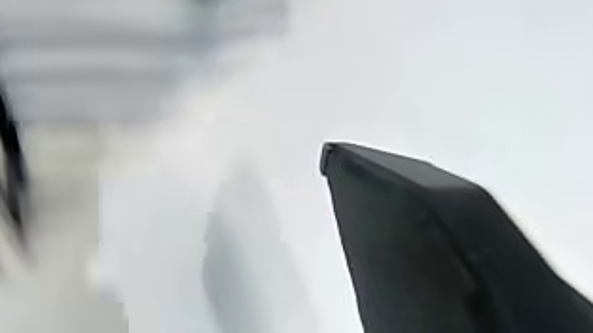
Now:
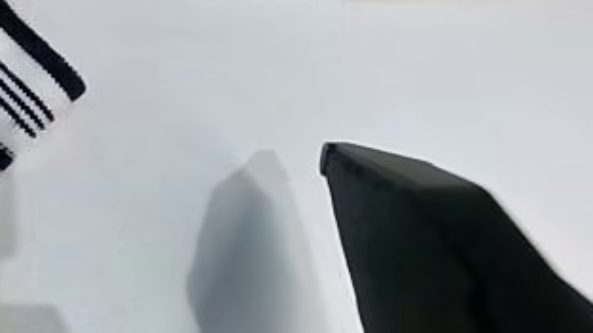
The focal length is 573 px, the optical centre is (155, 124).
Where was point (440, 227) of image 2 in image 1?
on the gripper
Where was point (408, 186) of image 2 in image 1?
on the gripper
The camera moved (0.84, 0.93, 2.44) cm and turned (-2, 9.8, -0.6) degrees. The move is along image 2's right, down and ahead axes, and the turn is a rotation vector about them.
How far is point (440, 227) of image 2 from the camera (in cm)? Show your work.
Match in image 1: it moves with the camera, so can't triangulate
Depth by eye: about 6.6 cm
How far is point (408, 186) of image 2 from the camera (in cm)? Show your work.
Match in image 1: it moves with the camera, so can't triangulate
Depth by eye: about 7.4 cm
